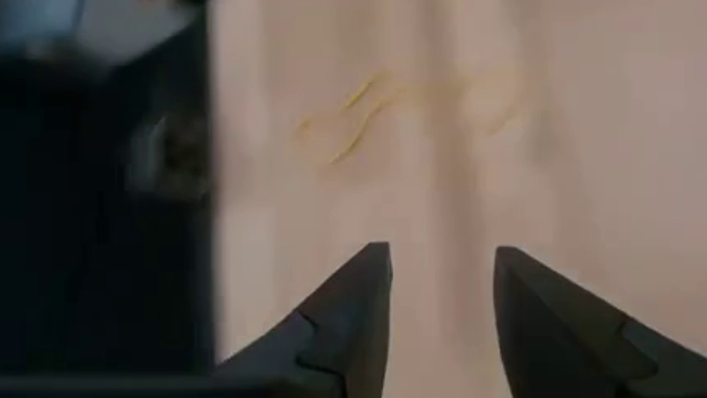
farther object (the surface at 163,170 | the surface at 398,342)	the surface at 163,170
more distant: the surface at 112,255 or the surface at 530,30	the surface at 112,255
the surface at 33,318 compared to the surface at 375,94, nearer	the surface at 375,94
